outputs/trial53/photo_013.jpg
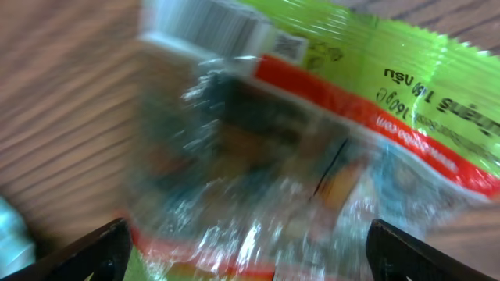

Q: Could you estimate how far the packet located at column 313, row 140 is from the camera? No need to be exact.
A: 0.11 m
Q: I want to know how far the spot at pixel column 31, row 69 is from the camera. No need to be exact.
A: 0.12 m
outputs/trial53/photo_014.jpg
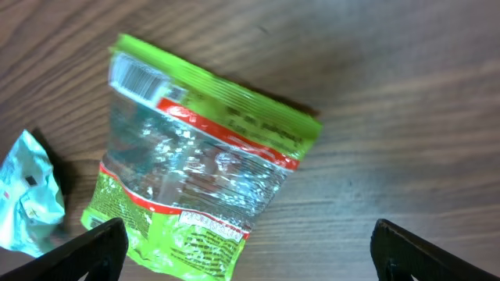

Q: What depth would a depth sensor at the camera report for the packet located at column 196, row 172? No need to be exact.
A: 0.17 m
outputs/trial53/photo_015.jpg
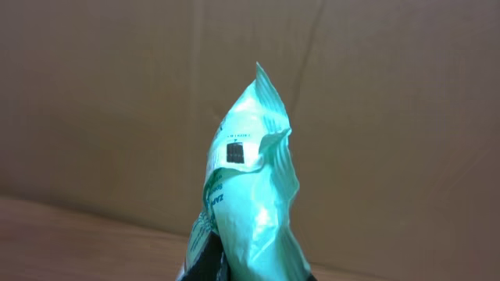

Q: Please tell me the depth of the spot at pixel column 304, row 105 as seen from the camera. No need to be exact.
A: 0.33 m
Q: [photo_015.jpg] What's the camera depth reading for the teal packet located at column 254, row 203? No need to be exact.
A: 0.07 m
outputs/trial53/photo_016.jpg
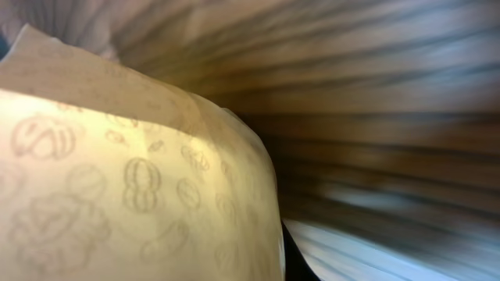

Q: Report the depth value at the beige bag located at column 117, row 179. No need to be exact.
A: 0.05 m
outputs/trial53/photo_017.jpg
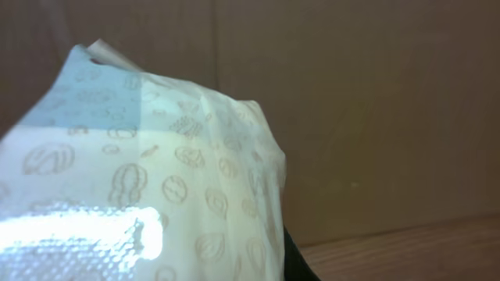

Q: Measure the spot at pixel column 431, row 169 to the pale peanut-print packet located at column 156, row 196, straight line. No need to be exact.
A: 0.46 m
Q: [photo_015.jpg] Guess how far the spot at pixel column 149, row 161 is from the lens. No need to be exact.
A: 0.40 m
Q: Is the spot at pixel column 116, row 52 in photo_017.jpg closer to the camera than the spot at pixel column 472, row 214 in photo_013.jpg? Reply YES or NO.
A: NO
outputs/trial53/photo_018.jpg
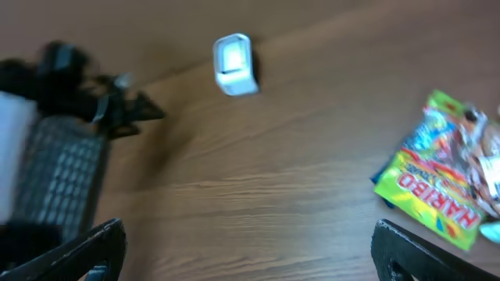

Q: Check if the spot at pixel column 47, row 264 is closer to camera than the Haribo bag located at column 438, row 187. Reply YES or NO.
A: YES
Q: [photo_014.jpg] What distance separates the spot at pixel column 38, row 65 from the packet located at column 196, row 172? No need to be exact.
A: 0.16 m
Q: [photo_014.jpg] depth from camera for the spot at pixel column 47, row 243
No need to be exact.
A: 0.24 m
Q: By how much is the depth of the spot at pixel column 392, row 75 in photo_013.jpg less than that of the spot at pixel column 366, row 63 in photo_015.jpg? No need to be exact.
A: 0.21 m
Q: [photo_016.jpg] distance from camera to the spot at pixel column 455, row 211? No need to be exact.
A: 0.06 m
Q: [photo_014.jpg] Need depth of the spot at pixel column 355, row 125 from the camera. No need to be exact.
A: 0.16 m
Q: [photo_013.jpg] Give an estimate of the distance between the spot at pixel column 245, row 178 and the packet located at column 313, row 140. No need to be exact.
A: 0.03 m
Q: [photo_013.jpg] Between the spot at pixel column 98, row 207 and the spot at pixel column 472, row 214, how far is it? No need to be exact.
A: 0.18 m
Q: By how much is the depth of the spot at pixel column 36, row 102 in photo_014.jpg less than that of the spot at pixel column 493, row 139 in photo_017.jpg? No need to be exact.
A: 0.17 m
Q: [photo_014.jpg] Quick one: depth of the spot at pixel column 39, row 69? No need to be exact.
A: 0.20 m
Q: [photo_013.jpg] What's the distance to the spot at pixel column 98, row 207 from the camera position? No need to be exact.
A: 0.13 m
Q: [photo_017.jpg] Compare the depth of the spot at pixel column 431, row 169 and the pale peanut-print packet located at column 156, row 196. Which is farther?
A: the spot at pixel column 431, row 169
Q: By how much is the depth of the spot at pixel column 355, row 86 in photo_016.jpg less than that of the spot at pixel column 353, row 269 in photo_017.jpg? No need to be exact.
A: 0.32 m
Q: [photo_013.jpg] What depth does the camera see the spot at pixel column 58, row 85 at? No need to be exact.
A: 0.12 m
